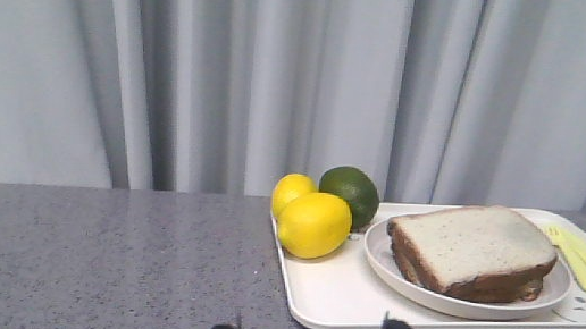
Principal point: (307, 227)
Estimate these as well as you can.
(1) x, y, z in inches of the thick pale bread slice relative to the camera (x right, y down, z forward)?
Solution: 6.2, 0.9, 20.0
